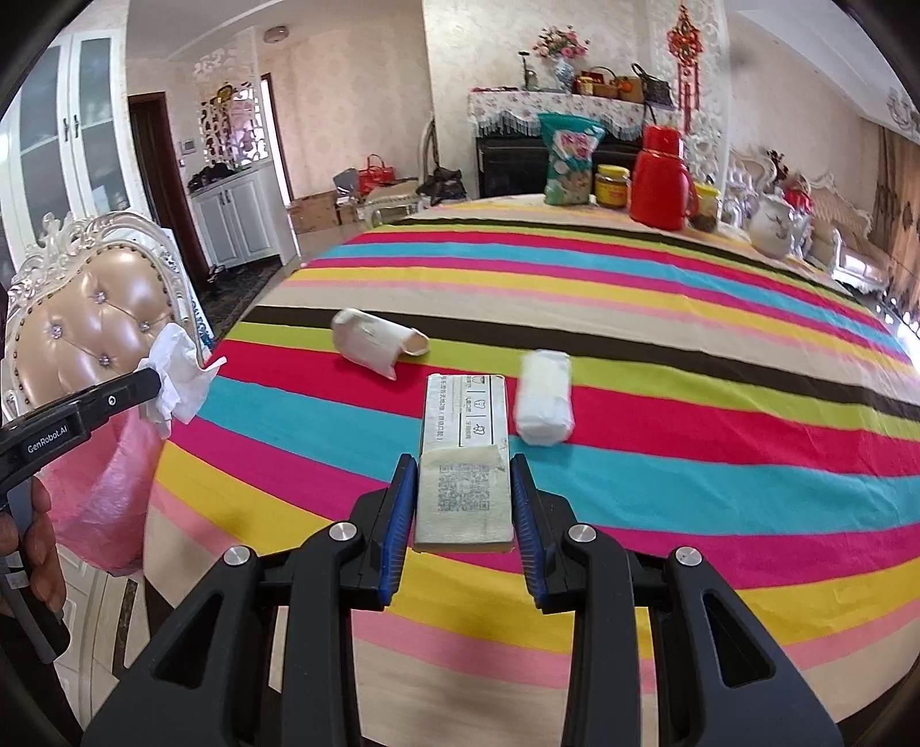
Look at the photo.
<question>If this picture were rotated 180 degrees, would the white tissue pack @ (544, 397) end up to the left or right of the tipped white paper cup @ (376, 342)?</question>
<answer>Left</answer>
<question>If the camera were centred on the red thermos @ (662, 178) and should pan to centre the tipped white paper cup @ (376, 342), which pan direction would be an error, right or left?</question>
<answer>Right</answer>
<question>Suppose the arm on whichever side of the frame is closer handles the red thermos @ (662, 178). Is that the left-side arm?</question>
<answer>No</answer>
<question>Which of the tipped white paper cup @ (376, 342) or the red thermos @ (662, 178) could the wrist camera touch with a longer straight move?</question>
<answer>The red thermos</answer>
